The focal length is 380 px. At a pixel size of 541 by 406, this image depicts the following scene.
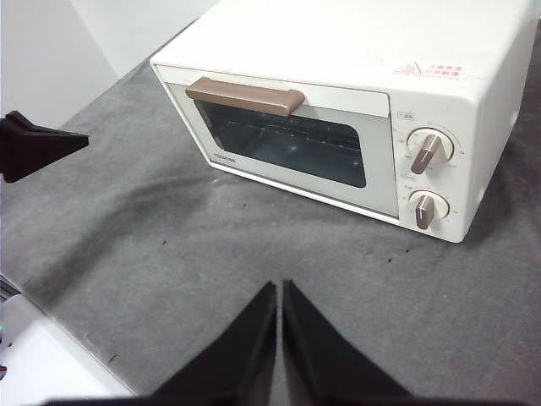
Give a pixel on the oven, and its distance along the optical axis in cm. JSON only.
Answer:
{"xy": [355, 109], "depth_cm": 32.5}

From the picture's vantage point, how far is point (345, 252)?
44.5 centimetres

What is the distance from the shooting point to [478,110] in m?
0.27

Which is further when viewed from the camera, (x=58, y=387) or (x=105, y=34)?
(x=105, y=34)

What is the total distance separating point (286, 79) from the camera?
345mm

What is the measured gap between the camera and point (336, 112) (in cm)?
34.2

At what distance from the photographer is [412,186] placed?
35.7 centimetres

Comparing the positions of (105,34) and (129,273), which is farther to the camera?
(105,34)

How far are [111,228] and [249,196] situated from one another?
0.22 metres

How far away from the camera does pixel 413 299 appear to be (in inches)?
15.28

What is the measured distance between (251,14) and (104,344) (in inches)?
16.61

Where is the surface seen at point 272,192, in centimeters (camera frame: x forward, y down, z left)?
(54.0, -1.3, 0.7)

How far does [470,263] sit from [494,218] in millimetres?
65

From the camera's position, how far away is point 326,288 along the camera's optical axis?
42.2 cm

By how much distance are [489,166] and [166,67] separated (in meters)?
0.36

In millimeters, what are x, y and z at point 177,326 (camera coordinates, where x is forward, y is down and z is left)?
(441, 144, 115)

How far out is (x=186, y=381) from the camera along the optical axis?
70 millimetres

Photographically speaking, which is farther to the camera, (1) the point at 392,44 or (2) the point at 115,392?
(2) the point at 115,392
